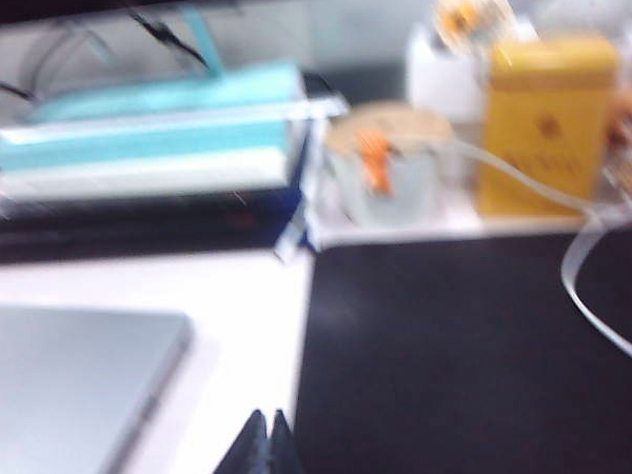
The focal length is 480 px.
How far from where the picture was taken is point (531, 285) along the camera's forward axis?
1.075 ft

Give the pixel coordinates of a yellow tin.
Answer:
(548, 121)

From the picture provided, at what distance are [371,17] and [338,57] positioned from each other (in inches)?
2.29

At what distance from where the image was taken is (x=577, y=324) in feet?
0.964

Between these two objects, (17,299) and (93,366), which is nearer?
(93,366)

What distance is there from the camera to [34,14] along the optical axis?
0.401 metres

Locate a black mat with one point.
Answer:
(469, 359)

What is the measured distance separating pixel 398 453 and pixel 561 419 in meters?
0.084

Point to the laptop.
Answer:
(59, 391)

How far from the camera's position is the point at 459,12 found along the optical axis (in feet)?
1.283

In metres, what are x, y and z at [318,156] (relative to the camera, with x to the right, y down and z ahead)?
(0.003, -0.077, 0.455)

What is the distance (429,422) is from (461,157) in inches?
10.59

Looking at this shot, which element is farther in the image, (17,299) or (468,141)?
(468,141)

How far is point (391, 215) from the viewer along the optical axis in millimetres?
394

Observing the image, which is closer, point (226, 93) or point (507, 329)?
point (507, 329)

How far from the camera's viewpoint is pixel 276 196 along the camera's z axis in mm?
387

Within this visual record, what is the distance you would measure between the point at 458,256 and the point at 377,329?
0.099 meters

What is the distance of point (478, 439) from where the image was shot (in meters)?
0.239

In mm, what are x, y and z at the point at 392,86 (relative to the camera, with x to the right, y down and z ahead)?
(95, -188, 596)

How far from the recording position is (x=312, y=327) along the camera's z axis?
31.8cm
